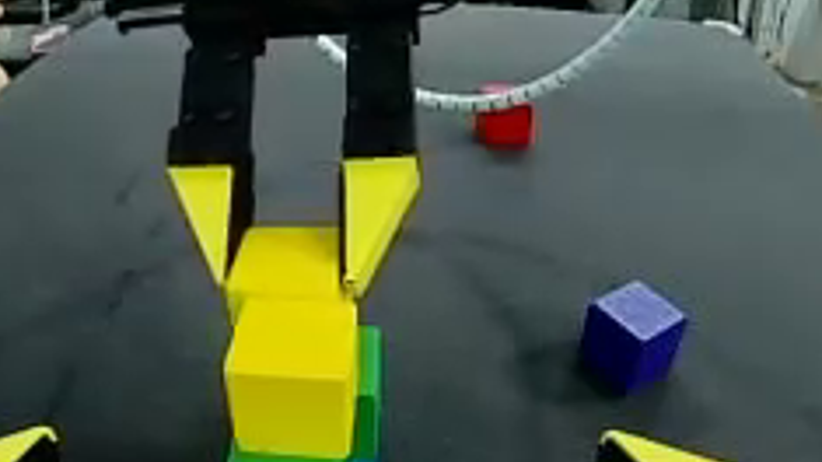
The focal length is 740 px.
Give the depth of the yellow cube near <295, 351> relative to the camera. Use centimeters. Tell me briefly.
The distance between the lens and the yellow cube near <295, 351> is 18.0 cm.
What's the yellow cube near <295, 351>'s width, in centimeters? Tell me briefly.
The yellow cube near <295, 351> measures 3.2 cm across.
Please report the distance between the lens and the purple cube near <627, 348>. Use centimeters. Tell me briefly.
The distance between the lens and the purple cube near <627, 348> is 26.8 cm.
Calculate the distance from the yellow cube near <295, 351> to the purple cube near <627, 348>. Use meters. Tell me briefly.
Straight-line distance, the yellow cube near <295, 351> to the purple cube near <627, 348>: 0.156 m.
